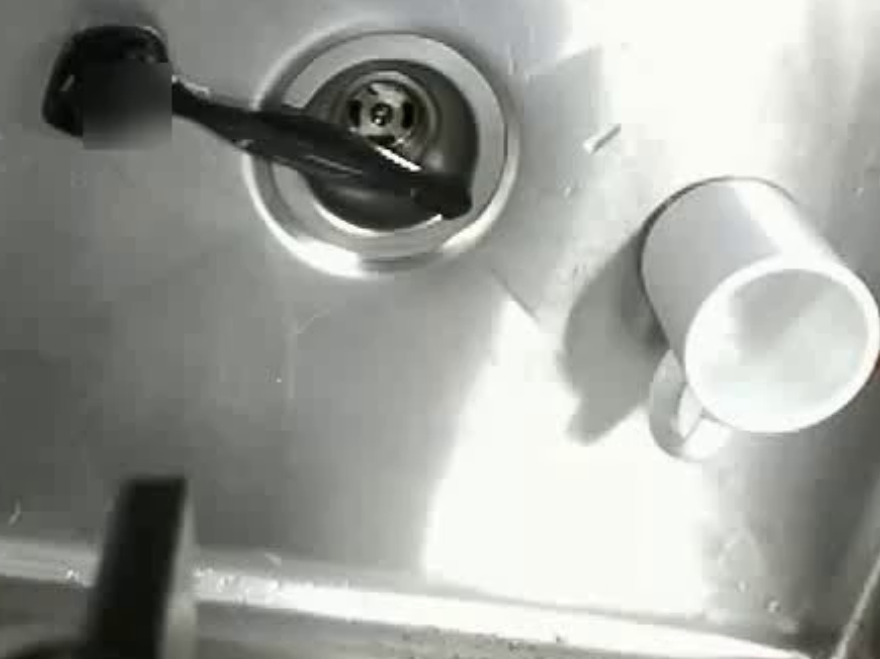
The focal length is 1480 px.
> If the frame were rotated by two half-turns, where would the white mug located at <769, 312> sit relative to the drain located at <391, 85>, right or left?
Right.
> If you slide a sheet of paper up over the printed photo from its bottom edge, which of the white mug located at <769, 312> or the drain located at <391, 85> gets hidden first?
The white mug.
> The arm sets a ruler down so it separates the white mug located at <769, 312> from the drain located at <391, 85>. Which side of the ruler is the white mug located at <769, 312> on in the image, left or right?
Right.
